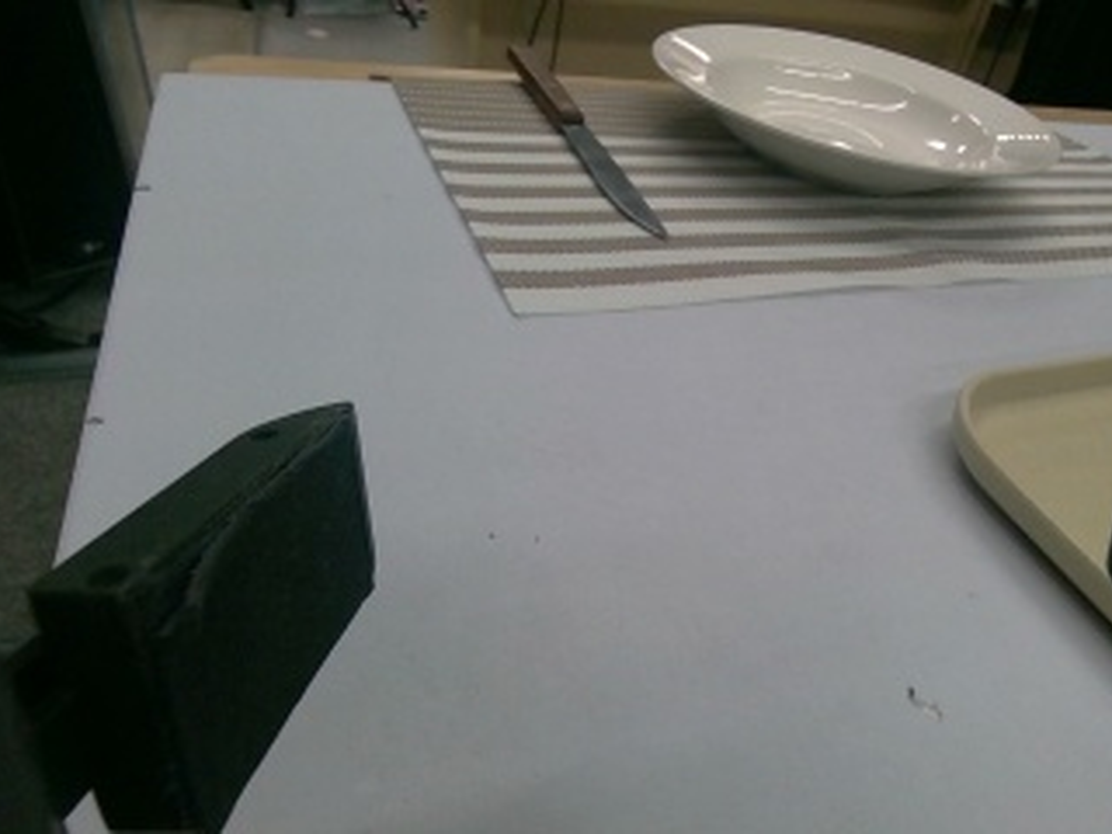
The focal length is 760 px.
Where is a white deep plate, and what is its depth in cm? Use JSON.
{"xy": [884, 126], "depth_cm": 42.9}
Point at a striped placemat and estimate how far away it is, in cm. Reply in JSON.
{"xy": [776, 234], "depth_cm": 31.5}
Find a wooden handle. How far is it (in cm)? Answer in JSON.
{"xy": [561, 109], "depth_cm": 36.0}
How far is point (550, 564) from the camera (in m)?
0.164
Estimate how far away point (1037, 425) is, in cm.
23.3
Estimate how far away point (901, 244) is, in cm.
32.9
